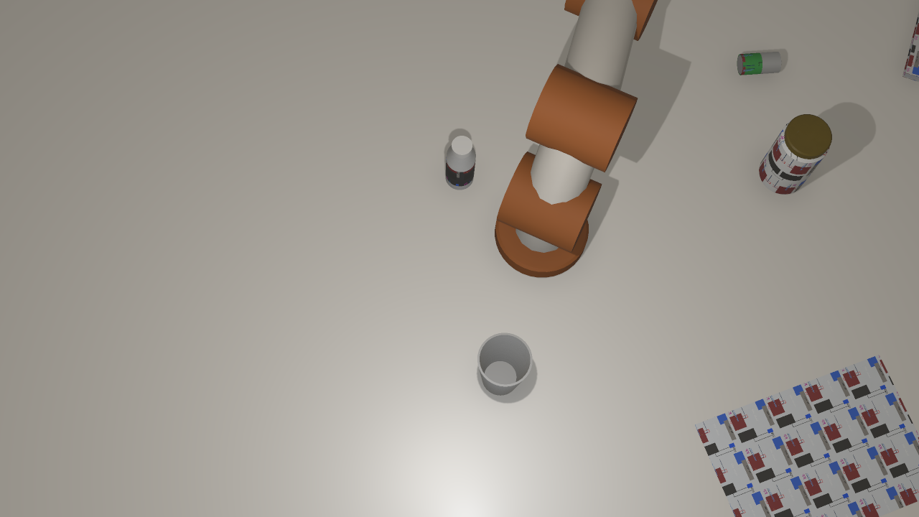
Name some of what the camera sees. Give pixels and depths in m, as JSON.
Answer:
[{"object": "battery", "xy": [759, 63], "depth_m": 1.937}, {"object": "bottle", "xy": [460, 163], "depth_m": 1.801}]

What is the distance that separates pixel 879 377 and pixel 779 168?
0.34 metres

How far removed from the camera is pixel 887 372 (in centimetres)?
181.8

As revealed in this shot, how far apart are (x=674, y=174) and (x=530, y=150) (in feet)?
0.73

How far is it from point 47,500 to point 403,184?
0.68m

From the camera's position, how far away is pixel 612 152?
5.229 ft

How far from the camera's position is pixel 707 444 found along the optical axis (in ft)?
5.83

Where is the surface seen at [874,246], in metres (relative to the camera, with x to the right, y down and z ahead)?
(0.624, -0.018, 1.880)

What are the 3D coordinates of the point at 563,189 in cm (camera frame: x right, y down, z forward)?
(14.0, -9.2, 167.1)

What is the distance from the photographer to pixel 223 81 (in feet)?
6.34

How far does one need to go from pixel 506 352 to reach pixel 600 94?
0.40 m

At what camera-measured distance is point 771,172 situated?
6.093ft

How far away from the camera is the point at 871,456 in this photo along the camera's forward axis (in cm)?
177.8

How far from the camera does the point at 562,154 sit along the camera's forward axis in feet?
5.35

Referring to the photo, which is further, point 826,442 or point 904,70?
point 904,70

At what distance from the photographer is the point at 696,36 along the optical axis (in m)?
1.98

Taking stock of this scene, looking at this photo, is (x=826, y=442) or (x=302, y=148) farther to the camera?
(x=302, y=148)

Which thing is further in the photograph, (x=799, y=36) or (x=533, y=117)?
(x=799, y=36)
